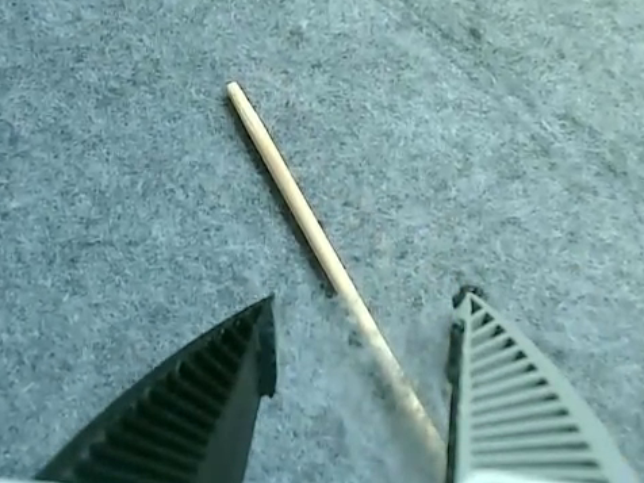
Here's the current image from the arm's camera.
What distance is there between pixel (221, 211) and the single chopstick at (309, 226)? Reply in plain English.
I get 29 millimetres.
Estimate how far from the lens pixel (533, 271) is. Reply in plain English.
Pixel (533, 271) sits about 195 millimetres away.
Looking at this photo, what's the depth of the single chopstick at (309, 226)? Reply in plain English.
It's about 192 millimetres away.
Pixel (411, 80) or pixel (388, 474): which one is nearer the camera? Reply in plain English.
Pixel (388, 474) is closer to the camera.
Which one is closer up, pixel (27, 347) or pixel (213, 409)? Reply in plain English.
Pixel (213, 409).
